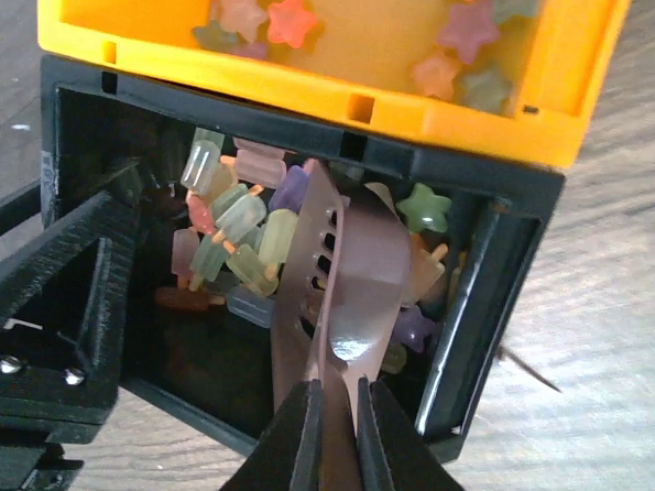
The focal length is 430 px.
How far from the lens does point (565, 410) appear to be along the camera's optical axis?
0.182 m

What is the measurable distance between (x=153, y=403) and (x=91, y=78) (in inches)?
4.73

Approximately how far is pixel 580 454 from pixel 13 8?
391mm

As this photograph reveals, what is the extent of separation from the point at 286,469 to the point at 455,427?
111 mm

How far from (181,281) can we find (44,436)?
97 mm

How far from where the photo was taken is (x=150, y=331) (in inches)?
7.72

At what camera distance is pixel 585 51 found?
0.396ft

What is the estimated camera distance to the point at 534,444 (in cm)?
19.1

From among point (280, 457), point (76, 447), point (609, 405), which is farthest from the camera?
point (76, 447)

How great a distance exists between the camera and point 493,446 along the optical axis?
0.652ft

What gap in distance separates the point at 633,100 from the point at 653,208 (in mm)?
40

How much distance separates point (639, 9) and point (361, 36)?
100 mm

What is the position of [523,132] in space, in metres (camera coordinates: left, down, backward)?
(-0.056, -0.032, -0.121)

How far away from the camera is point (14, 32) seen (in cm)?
26.7

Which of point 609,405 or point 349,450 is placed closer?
point 349,450

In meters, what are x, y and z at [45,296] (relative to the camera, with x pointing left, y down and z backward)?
(0.114, 0.021, -0.173)

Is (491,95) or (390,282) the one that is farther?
(491,95)

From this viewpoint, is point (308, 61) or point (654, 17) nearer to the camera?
point (654, 17)

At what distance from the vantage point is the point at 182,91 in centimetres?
13.3

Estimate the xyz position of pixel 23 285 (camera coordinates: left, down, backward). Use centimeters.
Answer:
(9.5, 1.3, -13.4)

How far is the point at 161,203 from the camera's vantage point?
0.707 ft

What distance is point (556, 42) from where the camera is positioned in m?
0.121

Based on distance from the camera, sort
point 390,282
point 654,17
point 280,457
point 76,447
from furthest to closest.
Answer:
point 76,447 > point 654,17 > point 390,282 > point 280,457
